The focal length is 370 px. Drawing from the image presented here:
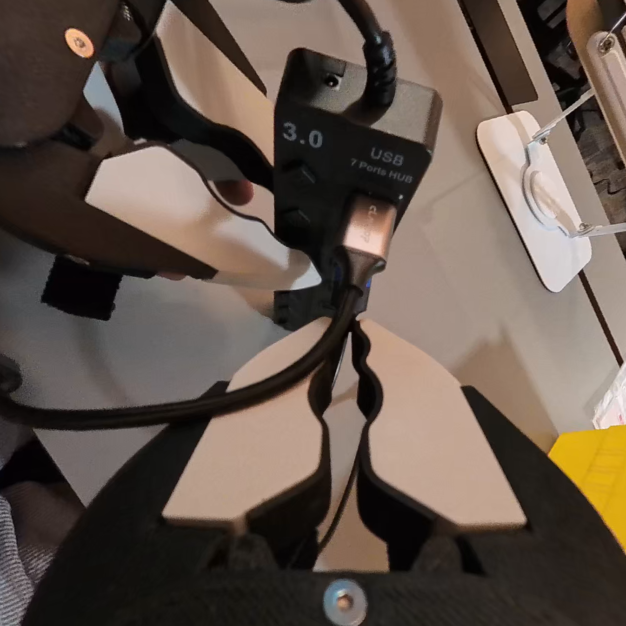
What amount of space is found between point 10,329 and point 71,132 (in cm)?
12.9

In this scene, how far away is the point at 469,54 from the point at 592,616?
0.58 metres

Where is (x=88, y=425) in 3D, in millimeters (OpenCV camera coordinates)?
(-51, 27, 91)

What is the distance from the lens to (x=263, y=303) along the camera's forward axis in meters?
0.26

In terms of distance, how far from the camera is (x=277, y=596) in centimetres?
4.8

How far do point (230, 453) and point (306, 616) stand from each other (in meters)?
0.04

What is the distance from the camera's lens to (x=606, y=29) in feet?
1.04

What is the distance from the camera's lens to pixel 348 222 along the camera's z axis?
11.5 cm

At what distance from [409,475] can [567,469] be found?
0.36 m

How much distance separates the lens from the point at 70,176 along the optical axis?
106mm

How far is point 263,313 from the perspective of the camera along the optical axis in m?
0.26

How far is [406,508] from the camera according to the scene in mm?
63

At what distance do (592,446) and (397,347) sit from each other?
352 mm

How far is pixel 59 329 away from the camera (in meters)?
0.20

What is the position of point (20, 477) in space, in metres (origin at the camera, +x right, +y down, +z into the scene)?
(-0.231, 0.134, 0.312)

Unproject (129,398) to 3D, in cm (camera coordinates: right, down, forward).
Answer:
(-9.7, 4.8, 20.8)

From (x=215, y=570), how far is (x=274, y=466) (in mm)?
20

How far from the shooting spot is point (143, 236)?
0.12 meters
